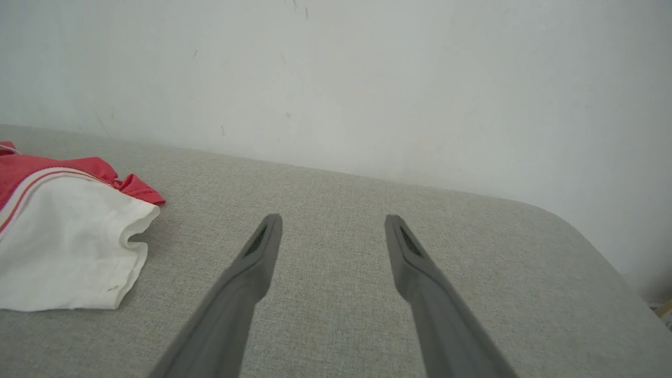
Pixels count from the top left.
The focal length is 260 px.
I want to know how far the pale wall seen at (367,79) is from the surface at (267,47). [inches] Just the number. 6.3
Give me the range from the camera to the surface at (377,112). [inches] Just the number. 17.0
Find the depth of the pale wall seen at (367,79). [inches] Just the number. 15.9
